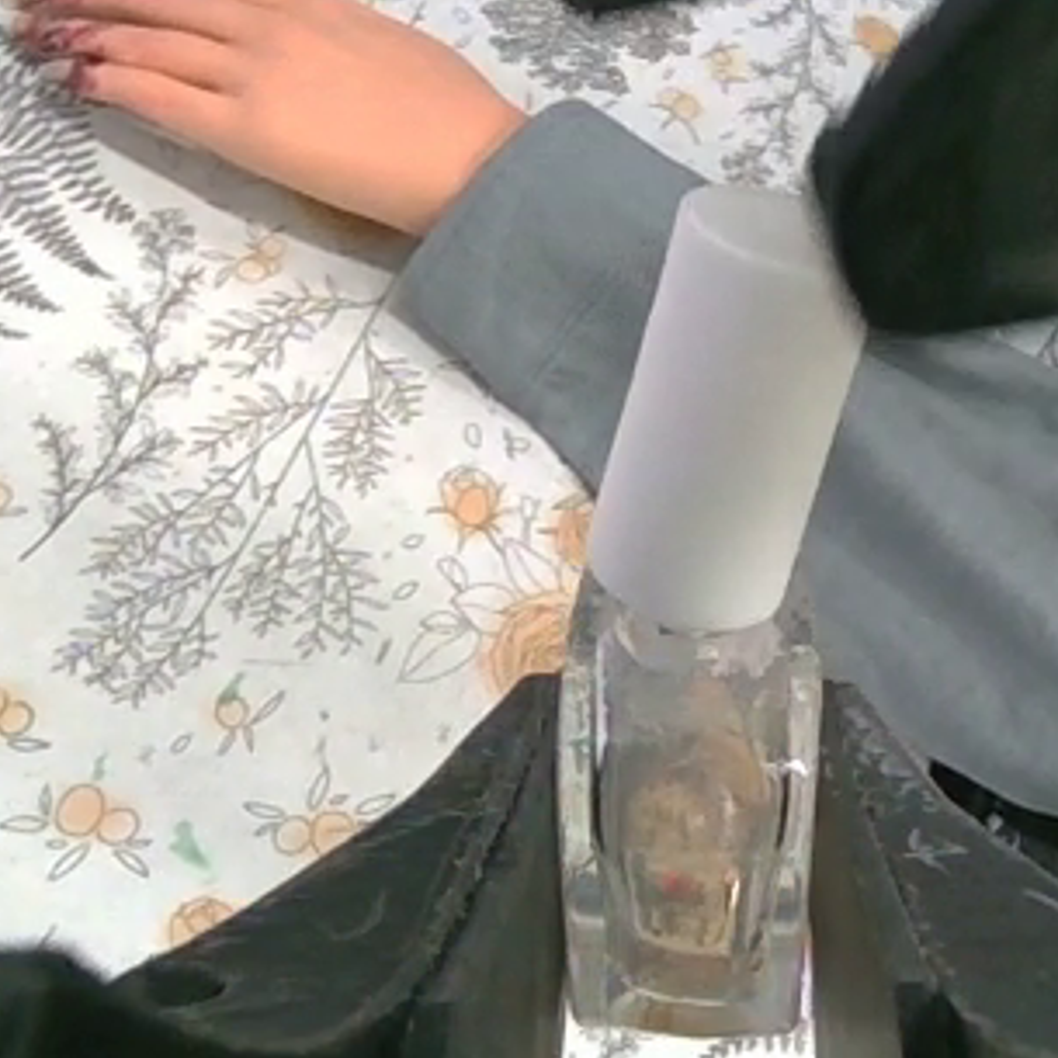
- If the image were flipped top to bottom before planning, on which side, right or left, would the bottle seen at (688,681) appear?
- Right
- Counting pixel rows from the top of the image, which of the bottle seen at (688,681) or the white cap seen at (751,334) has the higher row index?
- The bottle
